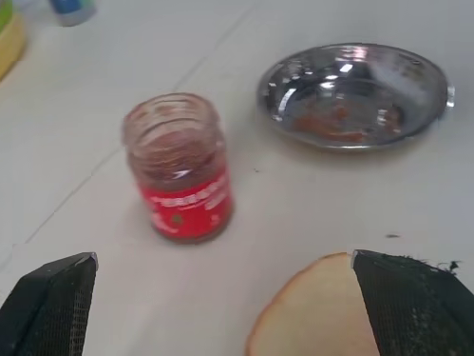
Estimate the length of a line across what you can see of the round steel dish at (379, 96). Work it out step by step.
Physical span ≈ 14.4 cm
Edge pixels: (257, 96), (453, 96)
Span in pixels = 453 − 257 = 196 px
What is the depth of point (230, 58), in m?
0.411
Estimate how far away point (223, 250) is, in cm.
25.0
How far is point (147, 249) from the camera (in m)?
0.260
